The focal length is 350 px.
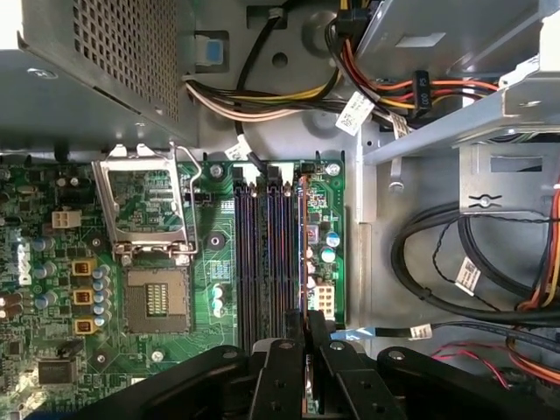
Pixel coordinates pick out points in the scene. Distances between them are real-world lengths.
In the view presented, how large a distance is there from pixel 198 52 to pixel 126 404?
20.5 centimetres

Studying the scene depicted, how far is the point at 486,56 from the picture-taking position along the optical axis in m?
0.175

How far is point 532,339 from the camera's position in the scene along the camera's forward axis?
0.190 m

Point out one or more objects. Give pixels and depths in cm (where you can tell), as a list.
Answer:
- thin green ram (304, 254)
- green motherboard (149, 258): 21.5 cm

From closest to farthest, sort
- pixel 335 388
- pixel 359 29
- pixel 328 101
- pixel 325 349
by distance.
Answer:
pixel 335 388 → pixel 325 349 → pixel 359 29 → pixel 328 101

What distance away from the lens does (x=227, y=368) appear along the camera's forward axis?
0.324 ft

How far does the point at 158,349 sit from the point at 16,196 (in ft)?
0.432

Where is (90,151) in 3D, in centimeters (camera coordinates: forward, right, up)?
(22.1, -12.3, 4.0)

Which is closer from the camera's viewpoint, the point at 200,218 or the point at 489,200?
the point at 489,200

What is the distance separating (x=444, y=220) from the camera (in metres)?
0.216

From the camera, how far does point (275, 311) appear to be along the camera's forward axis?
8.44 inches

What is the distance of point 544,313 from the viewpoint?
0.191 metres

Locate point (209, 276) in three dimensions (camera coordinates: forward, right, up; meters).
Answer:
(0.218, -0.045, -0.040)

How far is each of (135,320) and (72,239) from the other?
6.5 centimetres

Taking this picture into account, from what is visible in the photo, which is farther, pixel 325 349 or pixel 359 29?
pixel 359 29

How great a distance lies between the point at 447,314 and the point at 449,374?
0.151m

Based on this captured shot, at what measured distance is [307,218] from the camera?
0.694 ft

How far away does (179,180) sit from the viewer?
19.4 centimetres
